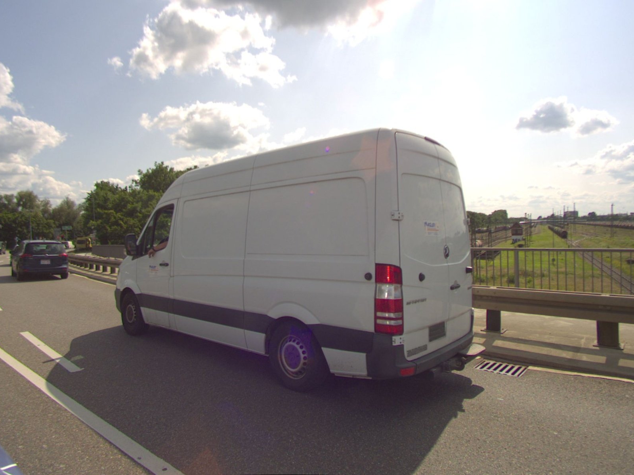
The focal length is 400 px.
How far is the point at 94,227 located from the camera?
57190 millimetres

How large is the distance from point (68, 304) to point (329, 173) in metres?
8.95

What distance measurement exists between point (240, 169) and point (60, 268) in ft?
47.2

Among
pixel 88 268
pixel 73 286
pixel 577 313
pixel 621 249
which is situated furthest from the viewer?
pixel 88 268

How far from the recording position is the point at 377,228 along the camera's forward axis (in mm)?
3408

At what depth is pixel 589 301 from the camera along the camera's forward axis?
5.00 metres

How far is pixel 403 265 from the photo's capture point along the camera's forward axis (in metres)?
3.20

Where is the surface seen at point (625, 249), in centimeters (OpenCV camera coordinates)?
(528, 20, 716)

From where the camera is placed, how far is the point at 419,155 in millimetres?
3262

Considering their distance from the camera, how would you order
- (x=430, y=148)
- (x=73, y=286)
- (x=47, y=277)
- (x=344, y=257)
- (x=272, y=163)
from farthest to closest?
(x=47, y=277) > (x=73, y=286) > (x=272, y=163) > (x=344, y=257) > (x=430, y=148)

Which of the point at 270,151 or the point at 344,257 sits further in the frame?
the point at 270,151

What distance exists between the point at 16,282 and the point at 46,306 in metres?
8.50

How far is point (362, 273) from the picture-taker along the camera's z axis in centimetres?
342

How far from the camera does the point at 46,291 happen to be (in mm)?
12354

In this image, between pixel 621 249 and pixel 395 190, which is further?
pixel 621 249

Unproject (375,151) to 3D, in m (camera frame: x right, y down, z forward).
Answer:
(0.51, -0.73, 3.51)

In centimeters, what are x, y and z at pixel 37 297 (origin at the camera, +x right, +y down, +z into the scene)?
(-807, 170, 1088)

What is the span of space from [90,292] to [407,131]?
40.1 ft

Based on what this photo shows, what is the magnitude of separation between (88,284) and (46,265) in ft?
6.77

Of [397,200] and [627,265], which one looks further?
[627,265]

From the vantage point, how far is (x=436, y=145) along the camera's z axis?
3.32 m

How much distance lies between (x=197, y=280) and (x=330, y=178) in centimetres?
230

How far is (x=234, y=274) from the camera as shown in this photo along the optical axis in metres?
4.47
